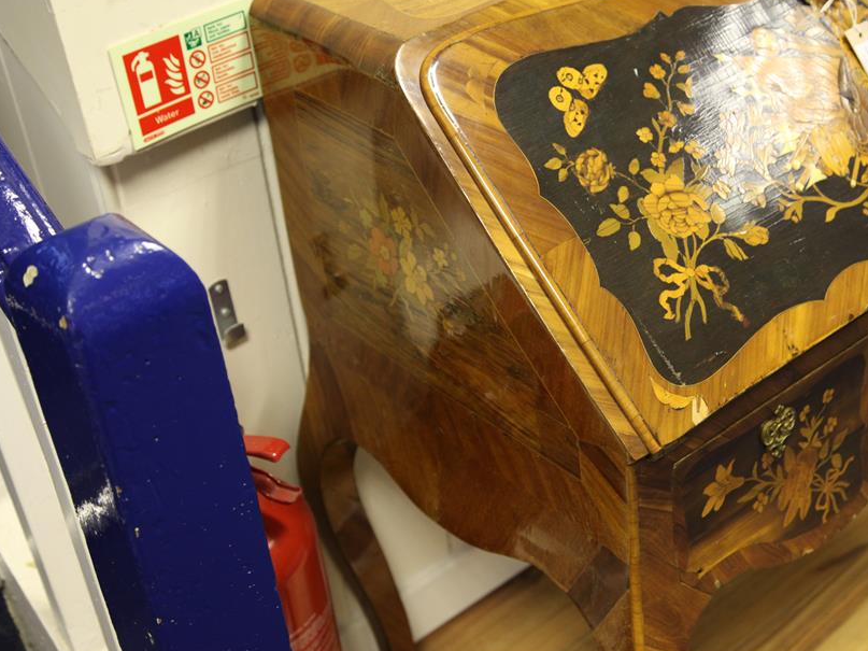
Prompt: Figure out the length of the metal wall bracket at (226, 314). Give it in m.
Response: approximately 0.07 metres

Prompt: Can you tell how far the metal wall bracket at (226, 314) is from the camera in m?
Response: approximately 1.73 metres

